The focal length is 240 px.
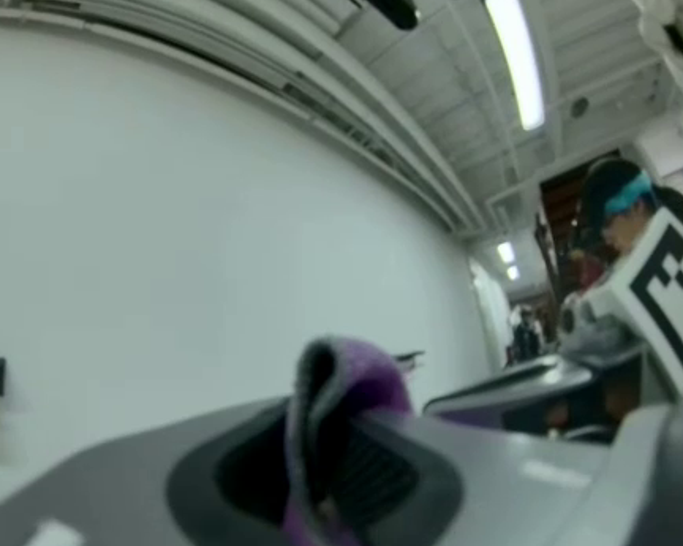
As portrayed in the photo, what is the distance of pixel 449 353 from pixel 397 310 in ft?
3.047

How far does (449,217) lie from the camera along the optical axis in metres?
2.827

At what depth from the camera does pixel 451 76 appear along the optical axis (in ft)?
4.731

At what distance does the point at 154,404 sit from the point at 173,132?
0.956 meters

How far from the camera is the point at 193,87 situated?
835 millimetres

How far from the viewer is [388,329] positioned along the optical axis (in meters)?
1.345

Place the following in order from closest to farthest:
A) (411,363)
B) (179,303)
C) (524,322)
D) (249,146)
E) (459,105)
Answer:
(179,303)
(249,146)
(411,363)
(459,105)
(524,322)

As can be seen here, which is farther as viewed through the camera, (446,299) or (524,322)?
(524,322)

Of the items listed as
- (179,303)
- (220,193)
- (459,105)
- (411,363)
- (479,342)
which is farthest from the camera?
(479,342)

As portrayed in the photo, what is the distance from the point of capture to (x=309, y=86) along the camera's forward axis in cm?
119.3

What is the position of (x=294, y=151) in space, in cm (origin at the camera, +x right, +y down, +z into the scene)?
(-24.5, -68.5, 123.1)

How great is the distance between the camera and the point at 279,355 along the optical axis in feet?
2.563

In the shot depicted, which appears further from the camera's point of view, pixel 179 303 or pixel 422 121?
pixel 422 121

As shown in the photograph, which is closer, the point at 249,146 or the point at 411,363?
the point at 249,146

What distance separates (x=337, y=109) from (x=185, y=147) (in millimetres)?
1042

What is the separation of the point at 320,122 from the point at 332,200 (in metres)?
0.506

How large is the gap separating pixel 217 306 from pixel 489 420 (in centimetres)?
72.9

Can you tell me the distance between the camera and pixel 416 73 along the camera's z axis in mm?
1423

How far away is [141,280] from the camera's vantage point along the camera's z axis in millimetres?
518

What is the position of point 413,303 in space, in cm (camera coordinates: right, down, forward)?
(52.2, 21.4, 170.6)

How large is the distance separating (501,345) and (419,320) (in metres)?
3.746

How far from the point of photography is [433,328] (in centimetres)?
186.5

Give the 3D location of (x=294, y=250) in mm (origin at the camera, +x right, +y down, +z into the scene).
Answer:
(-197, -96, 995)
